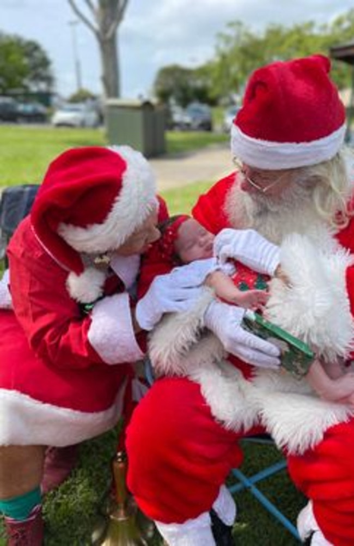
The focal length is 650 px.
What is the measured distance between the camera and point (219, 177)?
10.7 metres

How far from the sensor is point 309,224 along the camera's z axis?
195 centimetres

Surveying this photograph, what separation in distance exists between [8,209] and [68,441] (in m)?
1.13

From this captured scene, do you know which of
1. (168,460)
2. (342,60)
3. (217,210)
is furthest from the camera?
(342,60)

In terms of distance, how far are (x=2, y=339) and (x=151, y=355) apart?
510mm

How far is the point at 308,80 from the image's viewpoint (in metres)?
1.88

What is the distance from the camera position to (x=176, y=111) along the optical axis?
3991 centimetres

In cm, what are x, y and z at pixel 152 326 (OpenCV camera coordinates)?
(-7, 16, 191)

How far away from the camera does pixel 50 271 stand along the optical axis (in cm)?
194

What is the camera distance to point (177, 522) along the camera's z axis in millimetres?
1844

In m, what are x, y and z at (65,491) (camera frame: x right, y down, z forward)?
(-0.43, 0.85, 2.52)

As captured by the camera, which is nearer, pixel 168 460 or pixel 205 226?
pixel 168 460

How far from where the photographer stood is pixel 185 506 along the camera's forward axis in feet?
5.95

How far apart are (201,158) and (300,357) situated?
13103 mm

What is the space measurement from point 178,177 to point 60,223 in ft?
29.8

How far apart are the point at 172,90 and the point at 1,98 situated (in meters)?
23.8

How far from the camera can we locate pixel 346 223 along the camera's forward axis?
6.39 feet

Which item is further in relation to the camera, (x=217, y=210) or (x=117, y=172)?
(x=217, y=210)

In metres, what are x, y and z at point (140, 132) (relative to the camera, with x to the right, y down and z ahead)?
(-0.74, -2.88, 13.34)

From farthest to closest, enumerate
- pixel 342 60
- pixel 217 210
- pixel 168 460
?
1. pixel 342 60
2. pixel 217 210
3. pixel 168 460

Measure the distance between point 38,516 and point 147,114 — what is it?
39.2 ft

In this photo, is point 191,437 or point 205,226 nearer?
point 191,437

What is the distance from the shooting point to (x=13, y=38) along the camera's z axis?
249 feet
